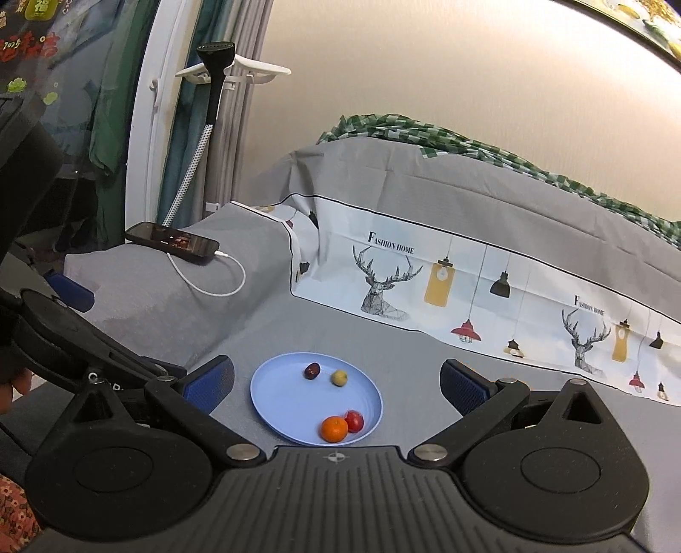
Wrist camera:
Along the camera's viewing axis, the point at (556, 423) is 5.8 centimeters out.
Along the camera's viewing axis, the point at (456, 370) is 11.5 centimeters out.
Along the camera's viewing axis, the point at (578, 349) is 69.5 centimeters out.
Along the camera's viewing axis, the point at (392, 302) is 81.2 centimeters out.
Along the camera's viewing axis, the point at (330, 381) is 51.7 centimeters out.
